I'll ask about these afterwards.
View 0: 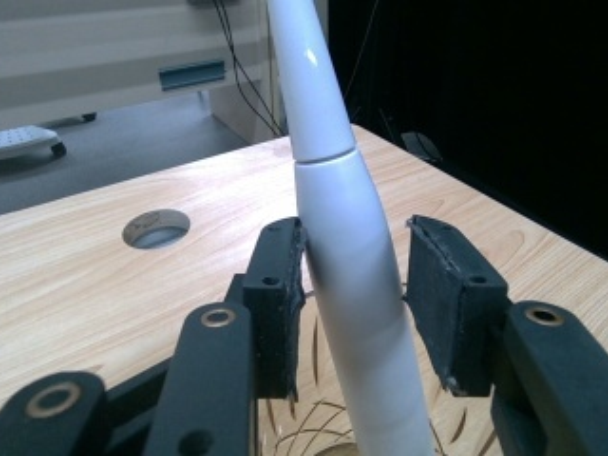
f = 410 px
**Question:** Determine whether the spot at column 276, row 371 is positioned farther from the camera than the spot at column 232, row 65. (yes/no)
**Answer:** No

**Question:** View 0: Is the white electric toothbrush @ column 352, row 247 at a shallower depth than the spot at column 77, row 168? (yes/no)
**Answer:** Yes

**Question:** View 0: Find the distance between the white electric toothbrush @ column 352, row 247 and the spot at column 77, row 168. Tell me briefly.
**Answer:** The distance is about 172.7 cm.

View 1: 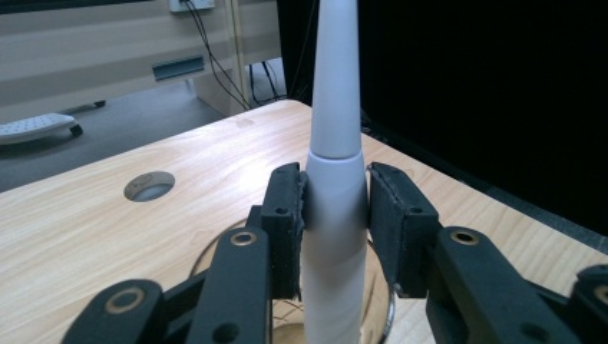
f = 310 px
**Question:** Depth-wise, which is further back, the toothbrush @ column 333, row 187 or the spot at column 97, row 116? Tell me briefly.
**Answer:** The spot at column 97, row 116 is deeper.

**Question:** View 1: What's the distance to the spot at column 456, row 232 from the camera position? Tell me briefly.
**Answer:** Approximately 7.1 cm.

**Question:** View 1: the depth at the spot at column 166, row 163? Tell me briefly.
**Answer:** The spot at column 166, row 163 sits about 35.2 cm away.

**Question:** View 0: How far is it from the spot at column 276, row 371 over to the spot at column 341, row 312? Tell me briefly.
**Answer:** Roughly 2.6 cm.

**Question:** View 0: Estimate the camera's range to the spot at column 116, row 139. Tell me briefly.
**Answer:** Depth: 176.2 cm.

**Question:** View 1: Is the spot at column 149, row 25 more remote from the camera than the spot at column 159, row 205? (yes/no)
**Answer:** Yes

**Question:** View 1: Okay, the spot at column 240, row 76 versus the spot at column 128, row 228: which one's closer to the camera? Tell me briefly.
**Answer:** The spot at column 128, row 228 is nearer the lens.

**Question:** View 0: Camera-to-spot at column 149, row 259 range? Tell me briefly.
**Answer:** That's 28.7 cm.

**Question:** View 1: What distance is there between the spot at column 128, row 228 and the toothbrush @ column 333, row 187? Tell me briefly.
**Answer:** Best guess: 24.4 cm.

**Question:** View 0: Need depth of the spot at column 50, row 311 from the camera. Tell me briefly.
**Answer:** Roughly 25.0 cm.

